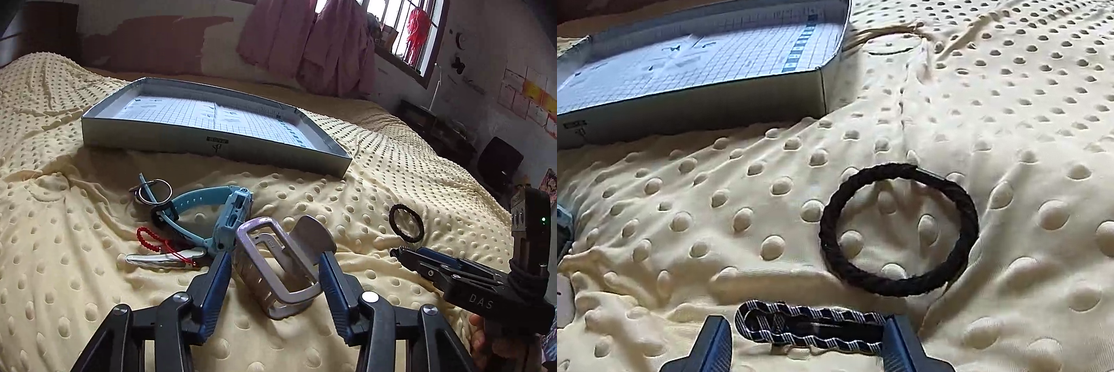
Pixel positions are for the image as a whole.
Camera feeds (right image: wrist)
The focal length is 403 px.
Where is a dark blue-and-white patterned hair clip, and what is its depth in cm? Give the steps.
Position in the image: (807, 325)
Endpoints: (806, 348), (810, 307)
Size in the image = √((810 - 806)² + (348 - 307)²) = 41 px
Real size ≈ 1.3 cm
Depth = focal length · real size / size in the image = 403 · 1.3 / 41 = 12.8 cm
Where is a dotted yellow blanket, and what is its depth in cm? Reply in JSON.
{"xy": [1095, 208], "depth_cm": 9.8}
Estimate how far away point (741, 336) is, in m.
0.128
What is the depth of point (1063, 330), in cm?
8.3
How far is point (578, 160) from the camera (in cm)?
25.0
